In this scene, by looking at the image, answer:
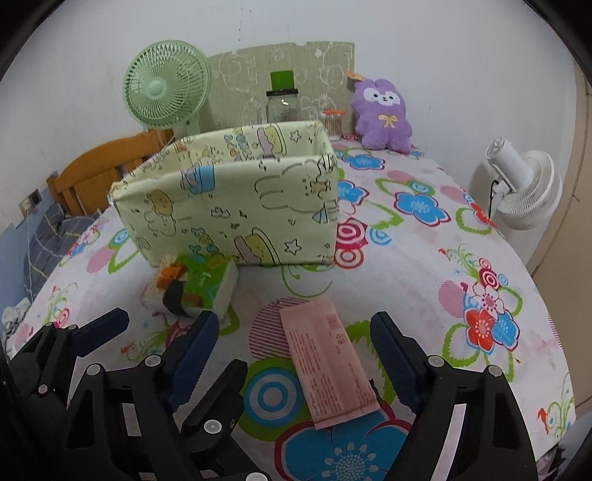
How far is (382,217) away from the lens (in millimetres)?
252

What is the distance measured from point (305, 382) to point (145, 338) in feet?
0.45

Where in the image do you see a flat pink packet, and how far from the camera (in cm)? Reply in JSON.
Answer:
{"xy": [326, 363], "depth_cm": 12.7}

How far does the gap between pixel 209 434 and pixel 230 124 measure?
27.57 inches

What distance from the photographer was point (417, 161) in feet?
1.32

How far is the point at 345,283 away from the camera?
0.606 ft

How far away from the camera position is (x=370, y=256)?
0.20m

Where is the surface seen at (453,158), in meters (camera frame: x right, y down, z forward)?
(0.518, -0.309, 0.559)

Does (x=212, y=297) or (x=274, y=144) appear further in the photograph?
(x=274, y=144)

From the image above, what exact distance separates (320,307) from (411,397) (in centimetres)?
10.5

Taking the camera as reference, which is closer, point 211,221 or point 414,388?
point 414,388

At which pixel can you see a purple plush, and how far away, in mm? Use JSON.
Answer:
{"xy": [383, 115], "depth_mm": 415}

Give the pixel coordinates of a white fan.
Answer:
(518, 185)

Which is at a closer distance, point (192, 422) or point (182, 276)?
point (192, 422)

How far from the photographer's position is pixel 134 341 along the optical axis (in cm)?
15.0

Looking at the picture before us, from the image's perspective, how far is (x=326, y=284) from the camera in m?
0.19

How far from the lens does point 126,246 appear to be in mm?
255

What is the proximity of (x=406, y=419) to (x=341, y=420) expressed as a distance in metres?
0.04

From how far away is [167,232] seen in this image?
174 millimetres

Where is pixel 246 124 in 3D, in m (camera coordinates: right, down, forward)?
(-0.138, -0.375, 0.575)
